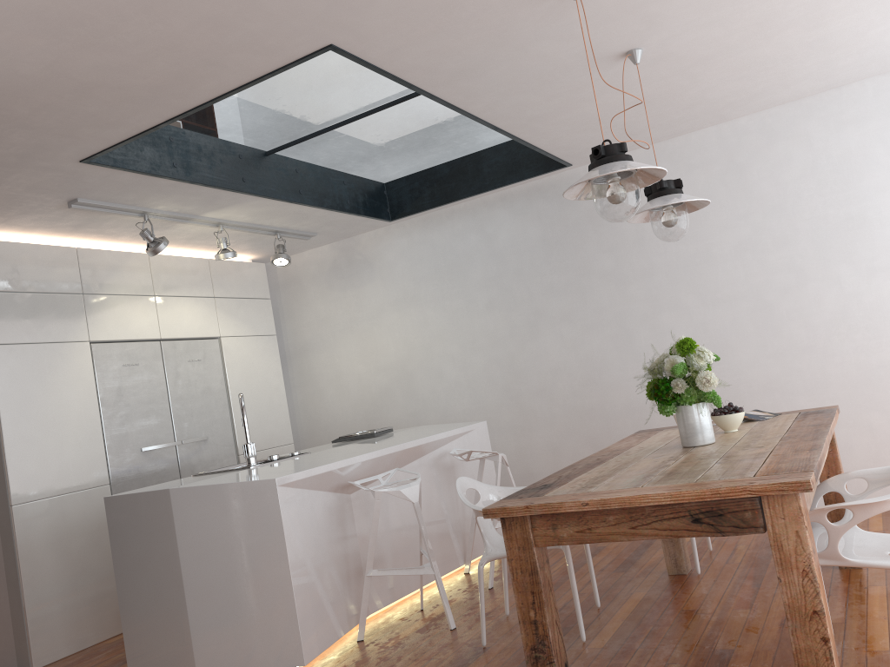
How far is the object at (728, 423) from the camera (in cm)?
335.1
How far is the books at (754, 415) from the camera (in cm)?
370.8
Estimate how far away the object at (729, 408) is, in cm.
335.5
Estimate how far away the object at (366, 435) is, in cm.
516.9
